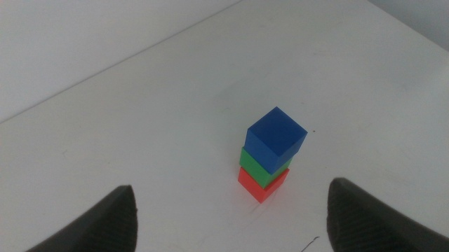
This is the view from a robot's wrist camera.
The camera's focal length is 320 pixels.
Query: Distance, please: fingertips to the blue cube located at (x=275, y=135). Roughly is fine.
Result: around 249 millimetres
